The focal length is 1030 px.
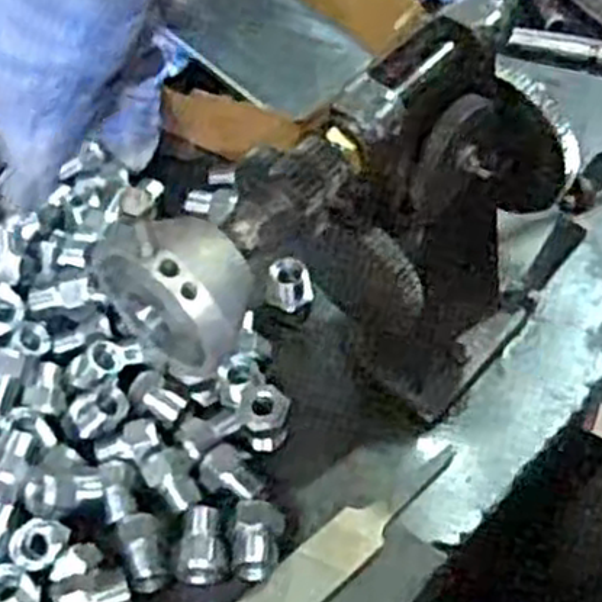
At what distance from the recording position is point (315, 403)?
48.4 centimetres

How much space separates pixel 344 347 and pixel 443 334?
4.9cm

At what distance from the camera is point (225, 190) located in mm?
559

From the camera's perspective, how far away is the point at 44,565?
426mm

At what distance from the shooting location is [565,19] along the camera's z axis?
0.658 m

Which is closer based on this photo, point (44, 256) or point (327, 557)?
point (327, 557)

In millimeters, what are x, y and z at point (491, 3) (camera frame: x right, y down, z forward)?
(74, -116, 399)

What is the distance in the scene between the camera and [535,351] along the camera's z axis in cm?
50.4

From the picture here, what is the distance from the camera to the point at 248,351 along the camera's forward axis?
1.597 feet

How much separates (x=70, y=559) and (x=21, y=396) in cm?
8.7

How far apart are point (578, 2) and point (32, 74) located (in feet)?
1.542

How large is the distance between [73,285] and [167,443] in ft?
0.309

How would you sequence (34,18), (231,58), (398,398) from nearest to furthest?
(34,18) < (398,398) < (231,58)

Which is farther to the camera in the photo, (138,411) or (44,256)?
(44,256)

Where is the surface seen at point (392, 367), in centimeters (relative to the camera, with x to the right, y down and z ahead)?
(4.4, 3.2, 49.4)

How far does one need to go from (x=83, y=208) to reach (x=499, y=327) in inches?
8.84

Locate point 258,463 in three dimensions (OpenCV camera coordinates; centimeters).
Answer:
(-1.9, 7.4, 46.6)

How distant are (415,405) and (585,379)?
0.087m

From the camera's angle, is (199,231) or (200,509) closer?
(199,231)

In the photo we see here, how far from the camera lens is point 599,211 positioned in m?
0.559

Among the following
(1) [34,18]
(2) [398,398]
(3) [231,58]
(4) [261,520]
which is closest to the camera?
(1) [34,18]

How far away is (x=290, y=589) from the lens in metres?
0.432

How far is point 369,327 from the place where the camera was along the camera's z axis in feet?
1.643
